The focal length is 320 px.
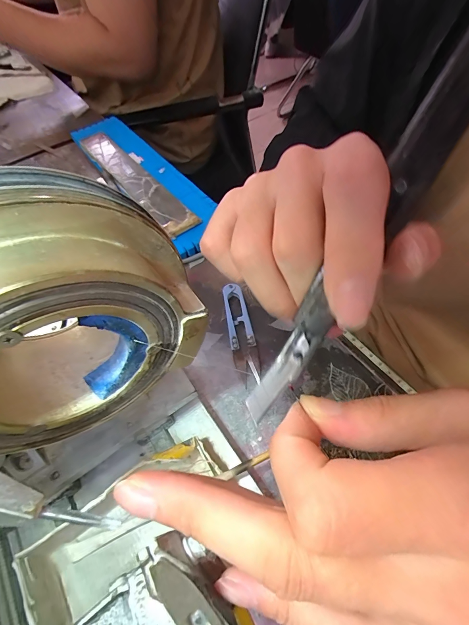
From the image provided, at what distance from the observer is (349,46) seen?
0.278 m

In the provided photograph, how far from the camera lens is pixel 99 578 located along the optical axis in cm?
18.5

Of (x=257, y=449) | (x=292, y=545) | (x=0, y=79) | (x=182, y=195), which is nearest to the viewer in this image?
(x=292, y=545)

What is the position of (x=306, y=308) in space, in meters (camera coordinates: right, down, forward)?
(0.026, -0.001, 0.116)

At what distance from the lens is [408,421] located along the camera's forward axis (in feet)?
0.357

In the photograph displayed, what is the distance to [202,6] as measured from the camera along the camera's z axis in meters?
0.591

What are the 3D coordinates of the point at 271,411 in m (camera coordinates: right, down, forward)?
(0.029, 0.080, 0.255)

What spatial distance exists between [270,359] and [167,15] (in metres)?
0.634

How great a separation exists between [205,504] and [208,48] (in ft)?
2.677

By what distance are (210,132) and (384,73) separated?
57.1 cm

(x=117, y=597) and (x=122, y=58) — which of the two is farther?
(x=122, y=58)

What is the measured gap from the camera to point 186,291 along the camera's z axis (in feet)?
0.501

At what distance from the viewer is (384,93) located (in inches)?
10.34

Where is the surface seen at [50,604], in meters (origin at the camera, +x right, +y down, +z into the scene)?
(-0.096, 0.152, 0.165)

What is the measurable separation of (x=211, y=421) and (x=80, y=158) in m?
0.453

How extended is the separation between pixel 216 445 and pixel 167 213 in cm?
26.7

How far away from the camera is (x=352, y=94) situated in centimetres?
28.3

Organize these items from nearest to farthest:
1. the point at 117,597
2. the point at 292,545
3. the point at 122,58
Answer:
the point at 292,545 < the point at 117,597 < the point at 122,58

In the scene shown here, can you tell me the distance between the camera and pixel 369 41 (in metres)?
0.259

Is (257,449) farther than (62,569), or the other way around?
(257,449)

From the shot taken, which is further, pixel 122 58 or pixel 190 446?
pixel 122 58

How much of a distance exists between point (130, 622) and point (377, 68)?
367mm

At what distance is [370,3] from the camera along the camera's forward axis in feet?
0.840
